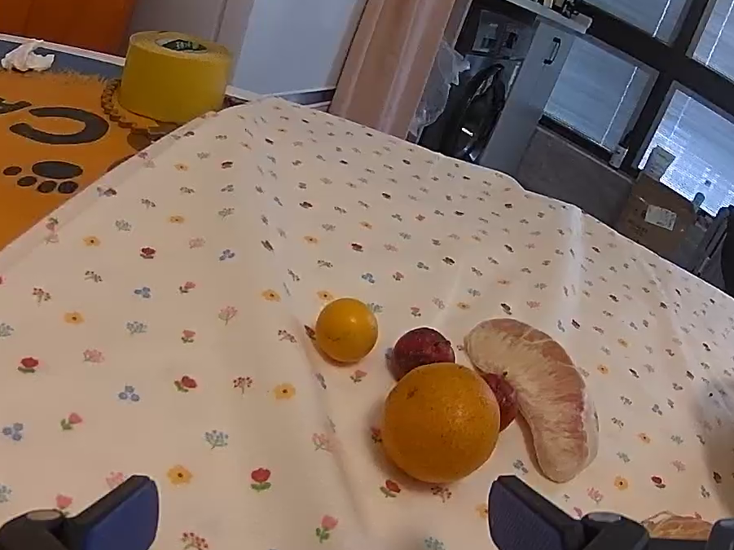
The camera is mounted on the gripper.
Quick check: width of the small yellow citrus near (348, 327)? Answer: 2.5 cm
